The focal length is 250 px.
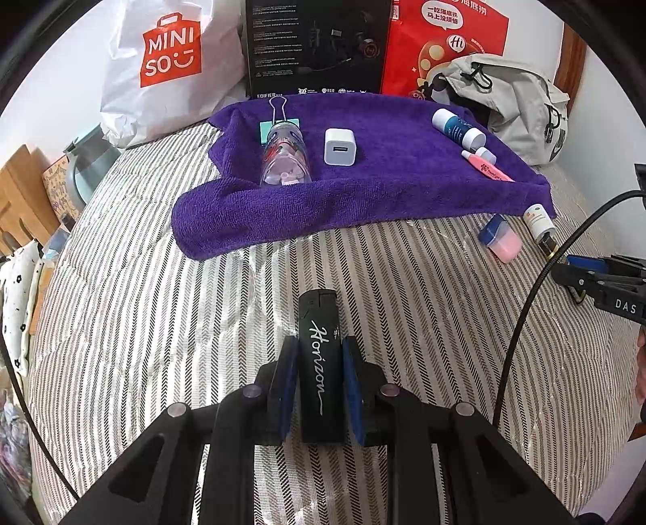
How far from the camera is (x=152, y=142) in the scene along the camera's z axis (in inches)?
10.86

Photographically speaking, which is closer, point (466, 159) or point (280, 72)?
point (466, 159)

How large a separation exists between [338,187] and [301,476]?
6.33 inches

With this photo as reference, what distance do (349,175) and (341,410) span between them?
0.593 feet

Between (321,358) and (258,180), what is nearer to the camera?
(321,358)

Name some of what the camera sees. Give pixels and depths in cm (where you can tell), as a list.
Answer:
- white charger (339, 146): 19.2 cm
- clear small bottle (285, 158)
- black box (319, 45)
- purple towel (384, 194): 15.3 cm
- red bag (444, 40)
- blue-and-white bottle (456, 127): 24.0 cm

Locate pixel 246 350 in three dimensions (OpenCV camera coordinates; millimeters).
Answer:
(-39, 38, 126)

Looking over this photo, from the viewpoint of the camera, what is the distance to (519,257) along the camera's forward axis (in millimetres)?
166

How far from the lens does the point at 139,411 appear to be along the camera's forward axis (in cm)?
10.1

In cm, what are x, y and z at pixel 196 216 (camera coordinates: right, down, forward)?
(-7.2, -3.7, 12.9)

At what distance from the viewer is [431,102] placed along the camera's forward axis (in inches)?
10.67

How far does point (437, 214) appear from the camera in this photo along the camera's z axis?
17.7 cm

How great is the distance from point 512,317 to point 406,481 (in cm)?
15.2

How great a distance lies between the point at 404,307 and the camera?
0.141 metres

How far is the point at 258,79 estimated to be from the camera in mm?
280

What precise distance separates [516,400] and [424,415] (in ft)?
0.353

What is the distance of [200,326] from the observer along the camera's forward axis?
0.132m

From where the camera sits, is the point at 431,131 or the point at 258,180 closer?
the point at 258,180
